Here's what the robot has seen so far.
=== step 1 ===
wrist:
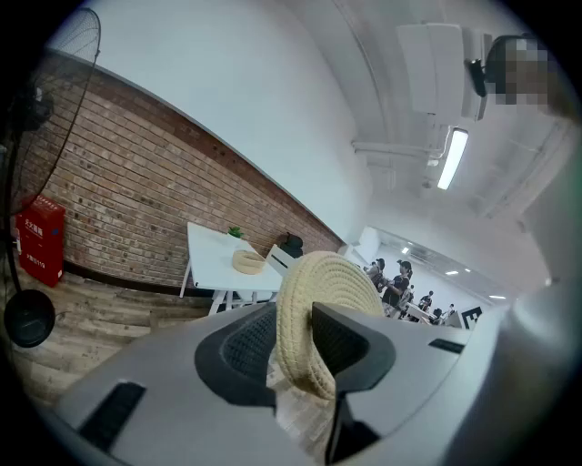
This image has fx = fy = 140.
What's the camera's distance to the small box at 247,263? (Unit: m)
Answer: 0.73 m
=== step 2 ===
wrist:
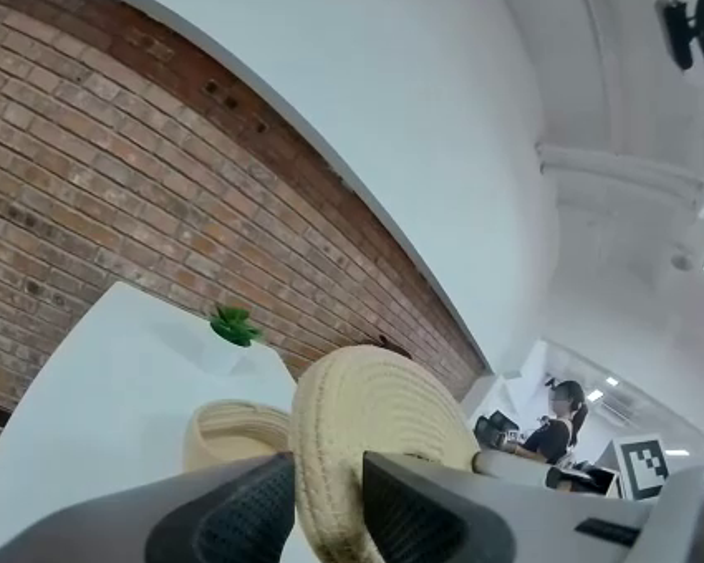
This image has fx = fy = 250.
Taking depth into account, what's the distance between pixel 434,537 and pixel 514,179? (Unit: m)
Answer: 1.89 m
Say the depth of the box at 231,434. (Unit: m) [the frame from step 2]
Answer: 0.32 m
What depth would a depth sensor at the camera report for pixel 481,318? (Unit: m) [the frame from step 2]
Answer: 1.73 m
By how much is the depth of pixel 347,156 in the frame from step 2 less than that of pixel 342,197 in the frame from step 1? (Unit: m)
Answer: 1.45 m
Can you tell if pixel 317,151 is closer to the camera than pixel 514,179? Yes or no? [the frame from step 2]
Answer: Yes
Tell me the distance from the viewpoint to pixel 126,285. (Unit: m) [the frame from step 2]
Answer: 0.59 m
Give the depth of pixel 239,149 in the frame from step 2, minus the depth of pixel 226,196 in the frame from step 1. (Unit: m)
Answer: -0.43 m
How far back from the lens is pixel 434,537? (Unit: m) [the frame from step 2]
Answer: 0.05 m
